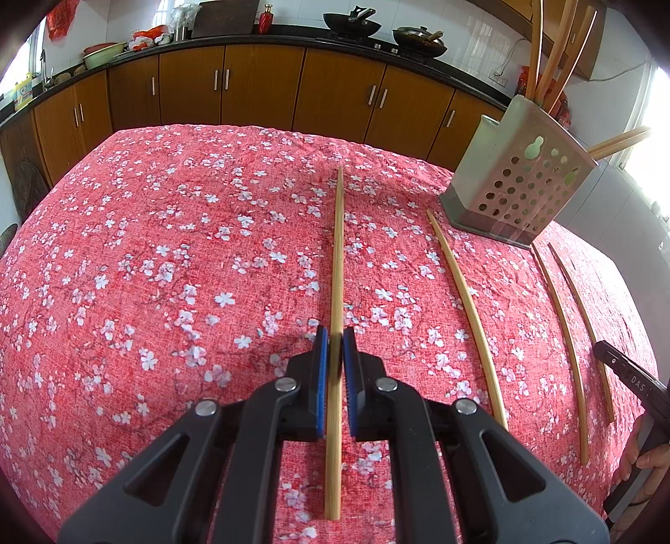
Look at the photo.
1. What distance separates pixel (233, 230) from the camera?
about 16.6 cm
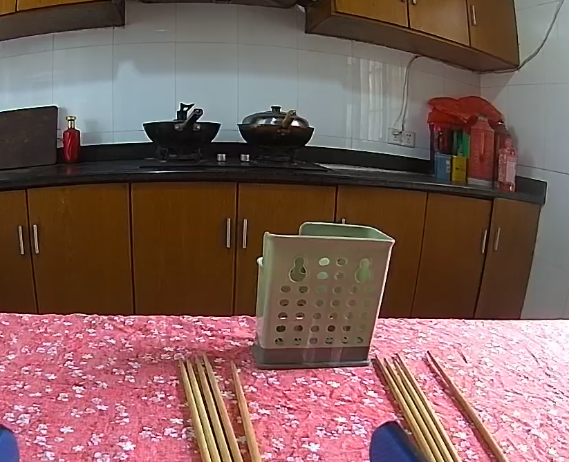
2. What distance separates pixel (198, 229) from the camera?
about 152.0 cm
